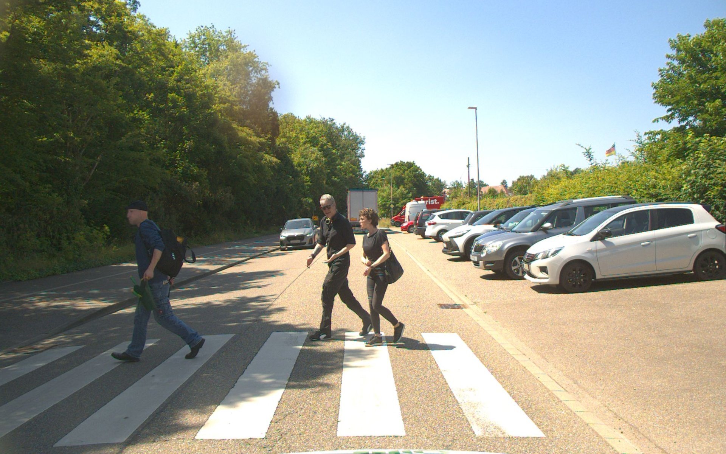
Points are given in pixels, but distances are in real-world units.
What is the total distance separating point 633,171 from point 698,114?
10797mm

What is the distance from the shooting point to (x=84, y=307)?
1143 cm

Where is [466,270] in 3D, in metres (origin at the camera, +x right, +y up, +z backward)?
(2.70, -1.25, -16.99)

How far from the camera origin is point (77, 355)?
7508 mm

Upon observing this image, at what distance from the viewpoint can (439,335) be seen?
8159 millimetres

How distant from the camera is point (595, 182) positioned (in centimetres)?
2332

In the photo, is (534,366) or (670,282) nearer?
(534,366)

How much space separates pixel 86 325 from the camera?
405 inches

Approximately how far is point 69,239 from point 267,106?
1735 inches

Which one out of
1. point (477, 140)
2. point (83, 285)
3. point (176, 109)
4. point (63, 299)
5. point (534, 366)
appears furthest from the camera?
point (477, 140)

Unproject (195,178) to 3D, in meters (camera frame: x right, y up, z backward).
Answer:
(-10.29, 2.56, -36.26)

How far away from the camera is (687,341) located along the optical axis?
6.92 metres

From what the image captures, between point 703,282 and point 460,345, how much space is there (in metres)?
5.93

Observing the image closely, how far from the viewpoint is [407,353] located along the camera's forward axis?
707 centimetres

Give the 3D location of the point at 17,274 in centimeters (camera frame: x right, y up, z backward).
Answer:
(-945, -132, -1641)

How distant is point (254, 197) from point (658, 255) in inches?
1909

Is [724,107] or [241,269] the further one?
[724,107]

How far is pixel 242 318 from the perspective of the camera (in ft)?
31.8

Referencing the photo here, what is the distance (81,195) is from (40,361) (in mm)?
19735

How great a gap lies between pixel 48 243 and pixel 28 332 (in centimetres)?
1154

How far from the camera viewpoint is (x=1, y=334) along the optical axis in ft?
30.5

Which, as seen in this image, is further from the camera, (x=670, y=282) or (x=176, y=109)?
(x=176, y=109)

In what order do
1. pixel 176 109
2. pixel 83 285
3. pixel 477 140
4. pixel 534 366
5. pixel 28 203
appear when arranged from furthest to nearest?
pixel 477 140 → pixel 176 109 → pixel 28 203 → pixel 83 285 → pixel 534 366
